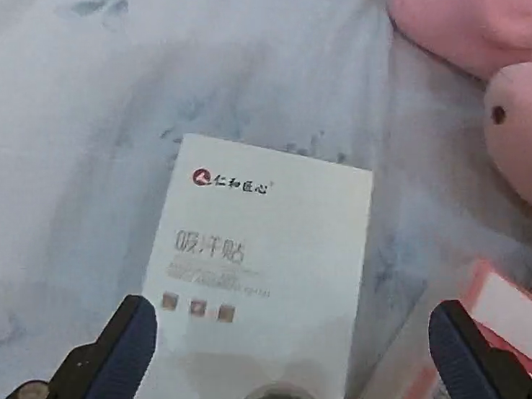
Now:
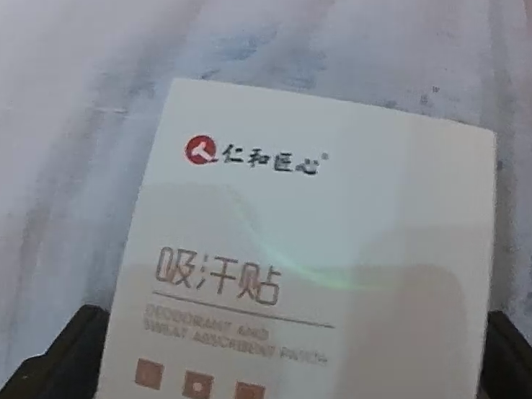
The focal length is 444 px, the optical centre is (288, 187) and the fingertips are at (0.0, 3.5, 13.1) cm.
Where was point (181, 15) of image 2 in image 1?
[147, 83]
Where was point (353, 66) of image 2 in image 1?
[268, 120]
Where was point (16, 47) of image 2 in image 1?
[26, 106]
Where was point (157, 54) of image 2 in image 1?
[133, 114]
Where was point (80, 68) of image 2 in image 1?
[78, 123]
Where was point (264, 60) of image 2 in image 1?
[211, 119]
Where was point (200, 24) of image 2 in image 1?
[161, 91]
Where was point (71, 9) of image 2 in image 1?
[65, 77]
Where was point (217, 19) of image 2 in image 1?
[173, 87]
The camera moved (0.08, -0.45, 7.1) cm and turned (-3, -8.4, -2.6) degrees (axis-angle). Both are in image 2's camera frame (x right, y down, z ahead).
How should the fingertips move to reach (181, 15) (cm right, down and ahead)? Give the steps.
Same point in image 1: (147, 83)
Lens distortion: too large to triangulate
Depth ≈ 14.2 cm
Right of the camera ≈ -3.7 cm
Down from the camera ≈ -5.9 cm
From the fingertips = (right, down, depth) - fingertips = (-3.7, -5.9, 14.2) - (0.0, 3.5, 13.1) = (-3.7, -9.4, 1.1) cm
Is that point where the fingertips would close? no
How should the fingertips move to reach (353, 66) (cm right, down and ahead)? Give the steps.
Same point in image 1: (268, 120)
Lens distortion: too large to triangulate
Depth ≈ 13.6 cm
Right of the camera = (x - centre x) * depth / focal length = (353 - 288) * 13.6 / 444 = 2.0 cm
Down from the camera = (y - centre y) * depth / focal length = (66 - 187) * 13.6 / 444 = -3.7 cm
From the fingertips = (right, down, depth) - fingertips = (2.0, -3.7, 13.6) - (0.0, 3.5, 13.1) = (2.0, -7.2, 0.5) cm
Is that point where the fingertips would close? no
